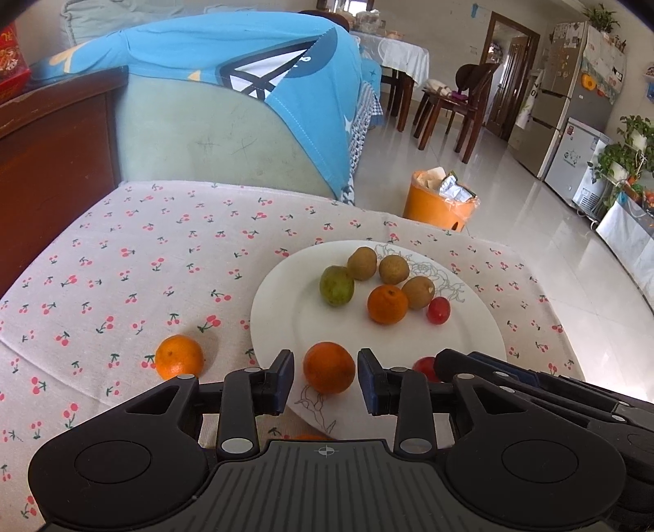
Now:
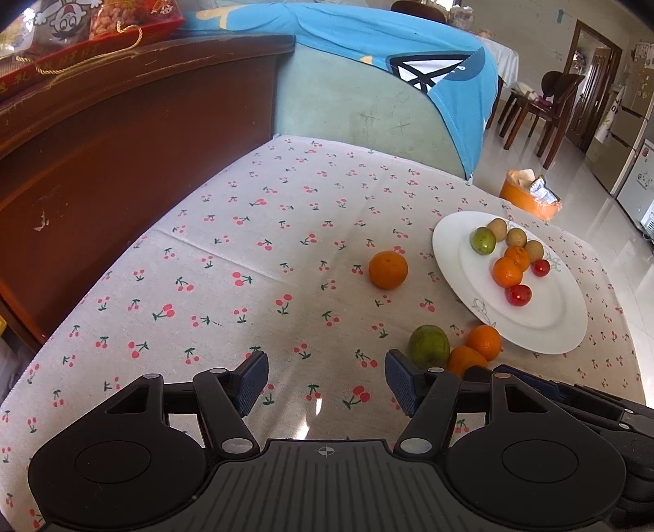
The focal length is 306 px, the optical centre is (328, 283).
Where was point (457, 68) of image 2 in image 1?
[300, 61]
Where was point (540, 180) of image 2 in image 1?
[451, 178]
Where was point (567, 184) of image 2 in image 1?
[491, 175]
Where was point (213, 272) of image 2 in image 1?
[19, 377]
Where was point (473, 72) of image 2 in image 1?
[321, 61]
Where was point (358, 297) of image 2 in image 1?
hidden
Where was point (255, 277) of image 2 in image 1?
[49, 382]
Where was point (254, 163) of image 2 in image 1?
[82, 226]
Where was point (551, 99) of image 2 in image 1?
[466, 93]
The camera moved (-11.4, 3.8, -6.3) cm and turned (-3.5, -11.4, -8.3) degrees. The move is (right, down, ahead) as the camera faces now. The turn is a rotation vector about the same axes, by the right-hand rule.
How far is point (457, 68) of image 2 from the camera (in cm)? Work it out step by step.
Match in image 1: (300, 61)
Lens distortion: too large to triangulate
Depth: about 30.2 cm
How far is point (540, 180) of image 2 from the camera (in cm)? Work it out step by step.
Match in image 1: (451, 178)
Lens distortion: too large to triangulate
Depth: about 68.3 cm
